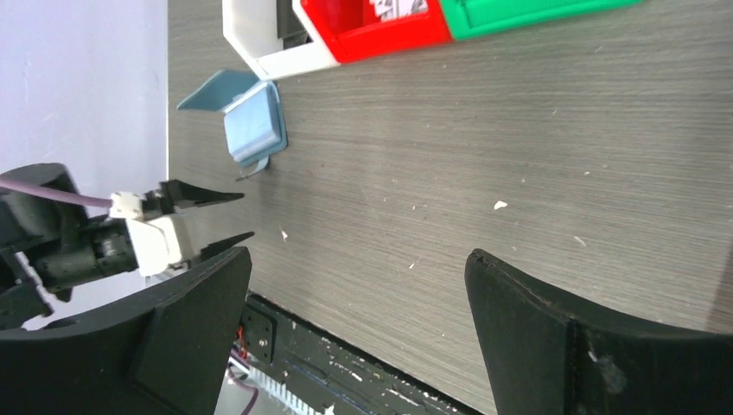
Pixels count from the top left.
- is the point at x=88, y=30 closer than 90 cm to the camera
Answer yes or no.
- Yes
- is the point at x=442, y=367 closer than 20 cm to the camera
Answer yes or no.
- No
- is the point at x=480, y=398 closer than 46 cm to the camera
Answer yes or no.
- Yes
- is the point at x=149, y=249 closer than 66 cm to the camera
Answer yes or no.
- Yes
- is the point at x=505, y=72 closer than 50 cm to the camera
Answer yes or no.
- Yes
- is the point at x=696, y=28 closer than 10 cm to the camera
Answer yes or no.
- No
